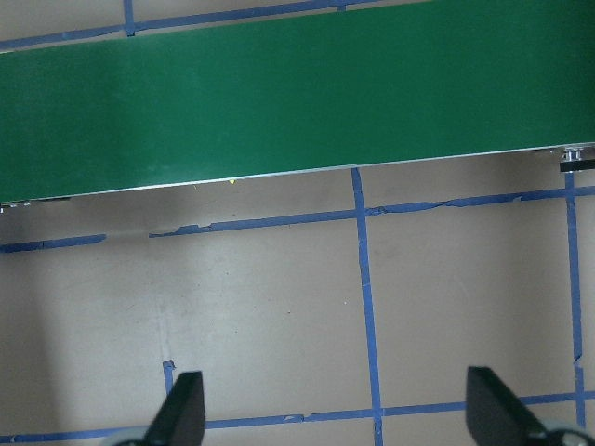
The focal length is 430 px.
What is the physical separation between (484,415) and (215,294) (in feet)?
1.370

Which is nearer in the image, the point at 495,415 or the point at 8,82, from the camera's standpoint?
the point at 495,415

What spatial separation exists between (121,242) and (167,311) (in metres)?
0.100

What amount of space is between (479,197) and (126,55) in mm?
408

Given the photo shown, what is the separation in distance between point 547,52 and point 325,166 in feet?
0.780

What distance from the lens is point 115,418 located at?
534mm

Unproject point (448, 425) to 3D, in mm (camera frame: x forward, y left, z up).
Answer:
(518, -178, -245)

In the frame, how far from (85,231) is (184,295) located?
0.141 meters

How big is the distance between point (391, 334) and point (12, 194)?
440 millimetres

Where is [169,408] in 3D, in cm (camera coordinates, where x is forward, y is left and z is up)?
(12.1, 3.7, -5.2)

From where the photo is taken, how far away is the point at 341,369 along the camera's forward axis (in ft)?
1.697

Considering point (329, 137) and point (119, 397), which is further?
point (119, 397)

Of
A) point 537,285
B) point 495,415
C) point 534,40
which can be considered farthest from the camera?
point 537,285

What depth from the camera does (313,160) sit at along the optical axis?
423 millimetres

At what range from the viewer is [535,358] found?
50.7cm

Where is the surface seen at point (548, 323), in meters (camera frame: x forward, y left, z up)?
(0.503, -0.290, -0.119)

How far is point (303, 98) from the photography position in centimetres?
42.2

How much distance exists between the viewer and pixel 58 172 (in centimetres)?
43.6

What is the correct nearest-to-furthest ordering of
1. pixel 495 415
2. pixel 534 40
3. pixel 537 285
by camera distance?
pixel 495 415
pixel 534 40
pixel 537 285

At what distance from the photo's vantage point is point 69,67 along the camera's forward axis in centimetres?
42.9

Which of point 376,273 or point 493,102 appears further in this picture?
point 376,273

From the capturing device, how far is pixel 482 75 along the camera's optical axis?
0.414 metres

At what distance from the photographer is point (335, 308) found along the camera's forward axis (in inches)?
20.14
